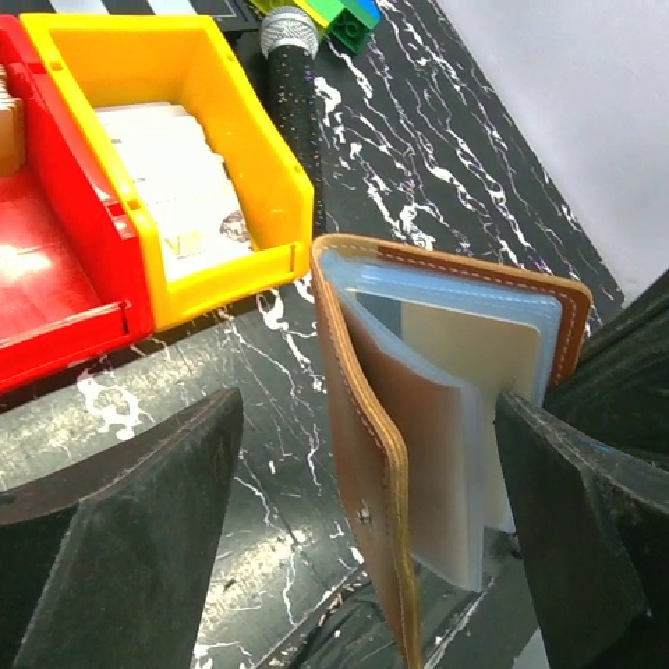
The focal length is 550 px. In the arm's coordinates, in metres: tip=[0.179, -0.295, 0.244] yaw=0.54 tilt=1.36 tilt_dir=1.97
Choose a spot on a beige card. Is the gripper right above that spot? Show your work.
Beige card: at (475, 350)
Going straight down, the gripper lands at: (161, 507)
Offset right in the image ≈ 0.016 m
Offset up in the image ≈ 0.010 m
Image right, in the arm's axes = (cos(yaw), sin(yaw)) = (cos(0.54), sin(0.54)) = (0.858, 0.514)
Image up, in the arm's axes = (-sin(yaw), cos(yaw)) = (-0.514, 0.858)
Move = offset right × image right + offset up × image up = 0.016 × (0.858, 0.514) + 0.010 × (-0.514, 0.858) = (0.009, 0.017) m
Target = tip + move = (0.179, -0.295) + (0.009, 0.017) = (0.188, -0.278) m
Length of the move = √(0.009² + 0.017²) = 0.019 m
Lined up (within 0.02 m)? 0.019 < 0.02, so yes
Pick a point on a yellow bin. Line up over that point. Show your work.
Yellow bin: at (190, 70)
Going straight down, the gripper lands at: (161, 507)
Offset right in the image ≈ -0.044 m, ignoring height (the point only appears right of the landing spot because of the viewpoint)
Offset up in the image ≈ 0.287 m
Image right, in the arm's axes = (cos(yaw), sin(yaw)) = (cos(0.54), sin(0.54)) = (0.858, 0.514)
Image up, in the arm's axes = (-sin(yaw), cos(yaw)) = (-0.514, 0.858)
Move = offset right × image right + offset up × image up = -0.044 × (0.858, 0.514) + 0.287 × (-0.514, 0.858) = (-0.185, 0.224) m
Target = tip + move = (0.179, -0.295) + (-0.185, 0.224) = (-0.006, -0.071) m
Length of the move = √((-0.185)² + 0.224²) = 0.291 m
Lined up to begin with (within 0.02 m)? 0.291 ≥ 0.02, so no
